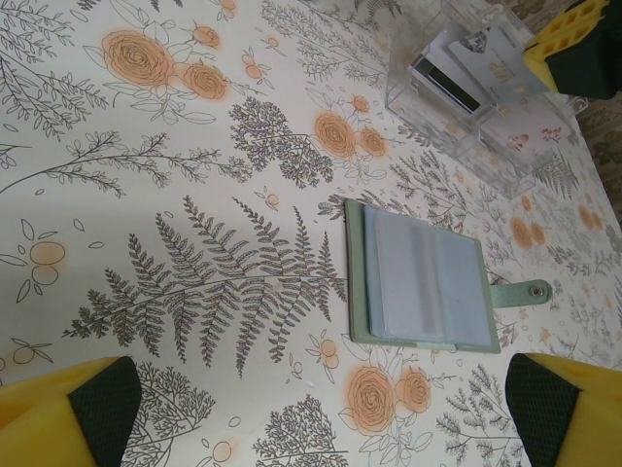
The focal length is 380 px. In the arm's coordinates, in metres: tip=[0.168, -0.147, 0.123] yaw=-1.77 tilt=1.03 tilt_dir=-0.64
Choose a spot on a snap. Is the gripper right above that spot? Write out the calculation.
Snap: pixel (538, 291)
Going straight down, the gripper lands at: (184, 390)
Error right in the picture ≈ 0.288 m
Error up in the picture ≈ 0.083 m
Picture right, in the arm's axes = (cos(yaw), sin(yaw)) = (cos(-1.77), sin(-1.77)) = (-0.198, -0.980)
Picture up, in the arm's axes = (-sin(yaw), cos(yaw)) = (0.980, -0.198)
Move = error right · picture right + error up · picture up = 0.288 · (-0.198, -0.980) + 0.083 · (0.980, -0.198) = (0.024, -0.299) m
Target = tip + move = (0.168, -0.147) + (0.024, -0.299) = (0.192, -0.446) m
Length of the move = √(0.024² + (-0.299)²) = 0.300 m
Lined up (within 0.02 m)? 0.300 ≥ 0.02, so no
